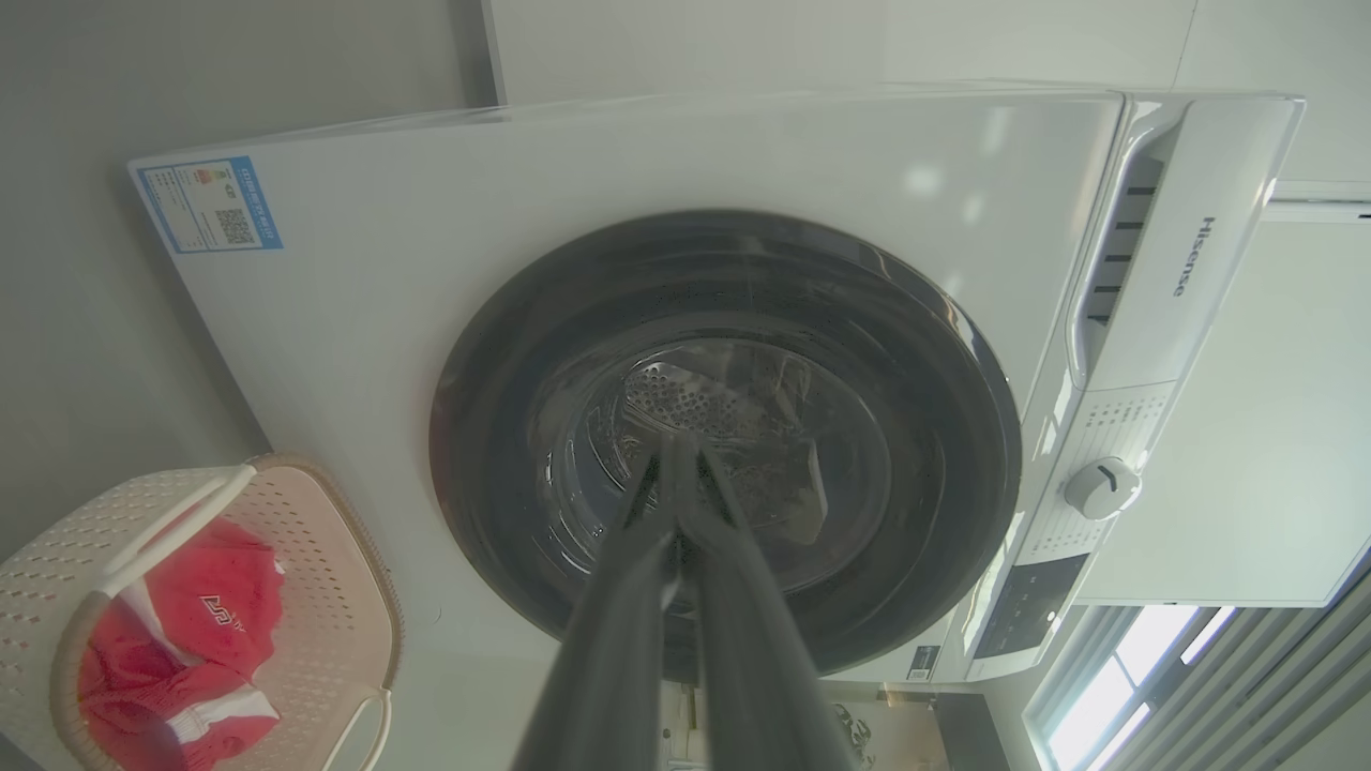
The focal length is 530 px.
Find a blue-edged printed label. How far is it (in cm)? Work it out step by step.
Pixel: (207, 196)
Edges: (204, 160), (215, 251)
Size in the image = √((215 - 204)² + (251 - 160)²) = 92 px
Real size ≈ 6.9 cm
Distance from the camera = focal length · real size / size in the image = 530 · 6.9 / 92 = 39.8 cm
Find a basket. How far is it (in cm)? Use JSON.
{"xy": [326, 676], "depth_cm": 51.8}
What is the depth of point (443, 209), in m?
0.375
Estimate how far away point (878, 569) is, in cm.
47.4
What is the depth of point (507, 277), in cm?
39.5
